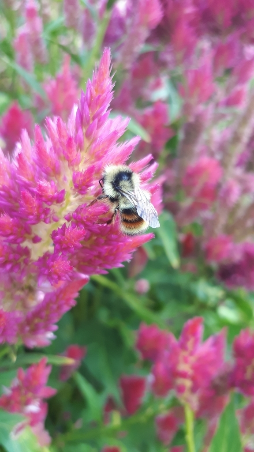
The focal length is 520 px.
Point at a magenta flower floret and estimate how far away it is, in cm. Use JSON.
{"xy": [187, 365], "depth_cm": 10.5}
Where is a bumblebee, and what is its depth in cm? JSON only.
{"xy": [127, 200], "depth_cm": 9.4}
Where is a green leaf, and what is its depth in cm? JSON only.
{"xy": [169, 238], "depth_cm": 12.6}
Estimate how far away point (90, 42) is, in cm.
13.0
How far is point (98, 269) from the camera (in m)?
0.080
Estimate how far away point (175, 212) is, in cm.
14.1
